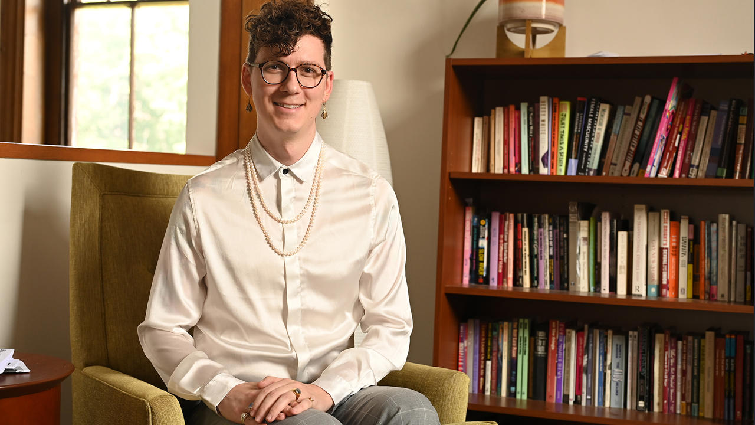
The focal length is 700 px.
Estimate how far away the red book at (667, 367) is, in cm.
216.2
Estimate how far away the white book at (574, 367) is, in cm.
224.0
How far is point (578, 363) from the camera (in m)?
2.24
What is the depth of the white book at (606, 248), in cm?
220.9
